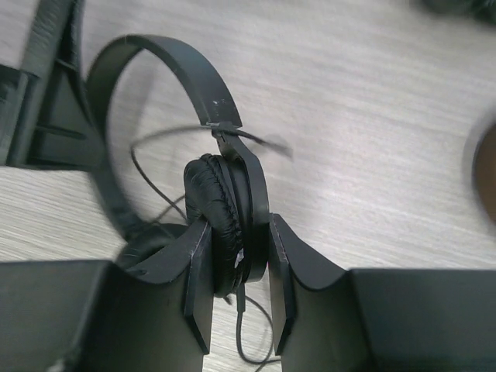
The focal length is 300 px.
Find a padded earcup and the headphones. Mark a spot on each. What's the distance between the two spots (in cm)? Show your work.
Padded earcup: pixel (209, 199), depth: about 13.1 cm
Headphones: pixel (225, 184), depth: about 13.5 cm
Gap in the image plane: about 0.9 cm
Depth gap = 13.5 - 13.1 = 0.4 cm
Total distance = sqrt(gap in the image plane^2 + depth gap^2) = sqrt(0.9^2 + 0.4^2) = 1.0 cm
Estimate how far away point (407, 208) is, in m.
0.275
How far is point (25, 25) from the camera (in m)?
0.289
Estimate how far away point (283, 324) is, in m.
0.088
